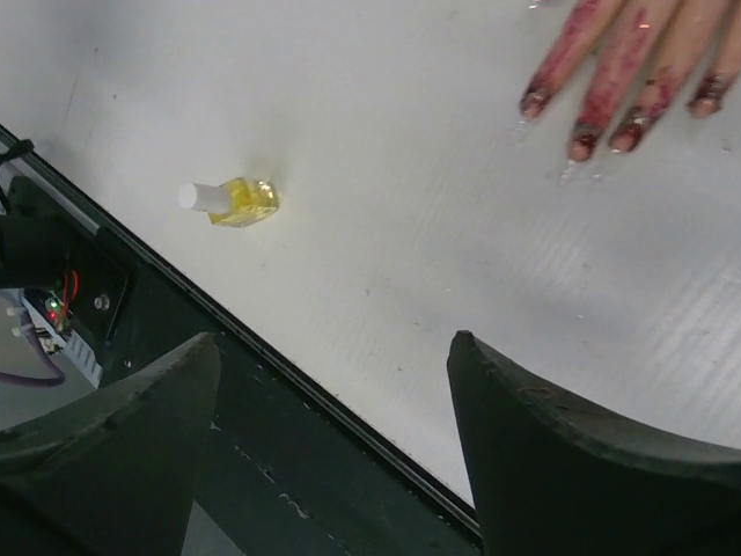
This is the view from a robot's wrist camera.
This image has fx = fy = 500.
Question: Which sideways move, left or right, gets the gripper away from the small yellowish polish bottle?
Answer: right

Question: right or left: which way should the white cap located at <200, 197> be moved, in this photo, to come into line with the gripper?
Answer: right

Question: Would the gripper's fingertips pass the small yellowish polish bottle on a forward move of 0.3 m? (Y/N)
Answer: Y

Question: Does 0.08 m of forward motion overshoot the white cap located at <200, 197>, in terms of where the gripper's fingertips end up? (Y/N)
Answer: N

